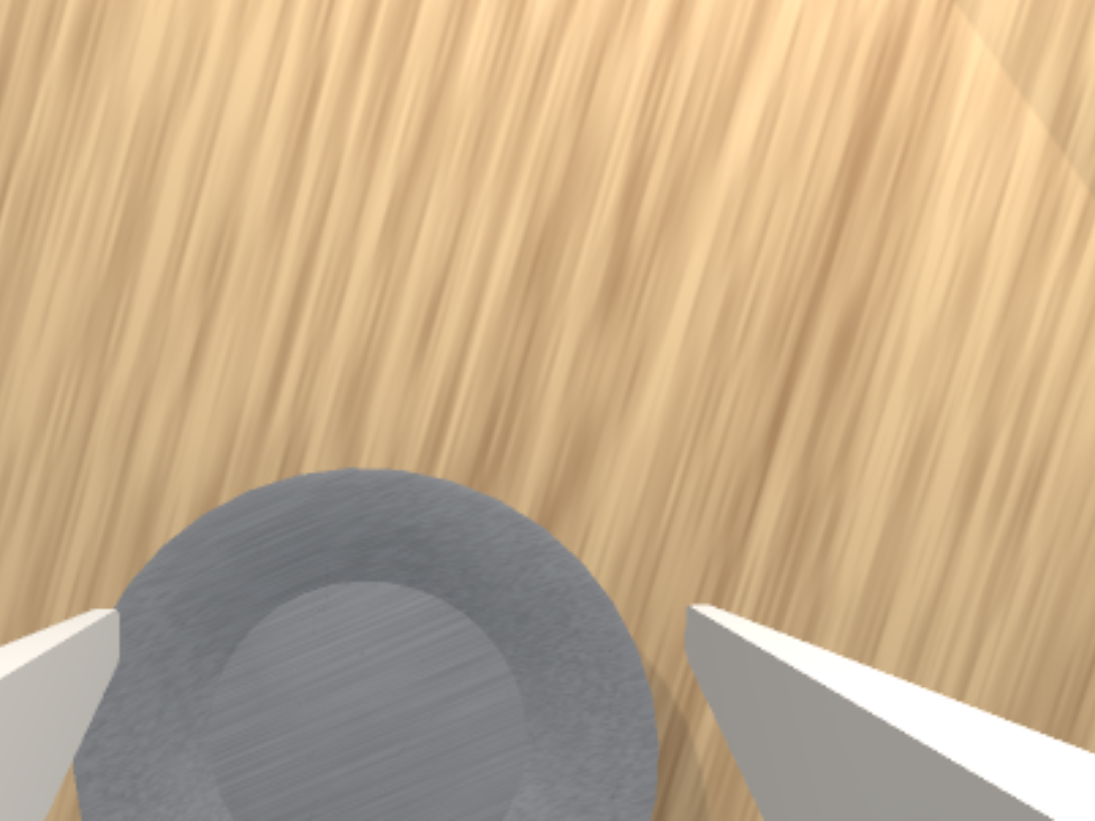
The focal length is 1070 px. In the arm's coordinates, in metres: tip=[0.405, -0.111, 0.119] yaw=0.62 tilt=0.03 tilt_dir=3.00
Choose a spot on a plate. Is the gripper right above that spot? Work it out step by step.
Plate: at (370, 667)
Going straight down, the gripper lands at: (413, 413)
Error right in the image ≈ -0.014 m
Error up in the image ≈ -0.082 m
Image right, in the arm's axes = (cos(yaw), sin(yaw)) = (cos(0.62), sin(0.62)) = (0.814, 0.581)
Image up, in the arm's axes = (-sin(yaw), cos(yaw)) = (-0.581, 0.814)
Move = error right × image right + error up × image up = -0.014 × (0.814, 0.581) + (-0.082) × (-0.581, 0.814) = (0.036, -0.075) m
Target = tip + move = (0.405, -0.111) + (0.036, -0.075) = (0.441, -0.186) m
Distance to move = √(0.036² + (-0.075)²) = 0.083 m
Lined up (within 0.02 m)? 0.083 ≥ 0.02, so no
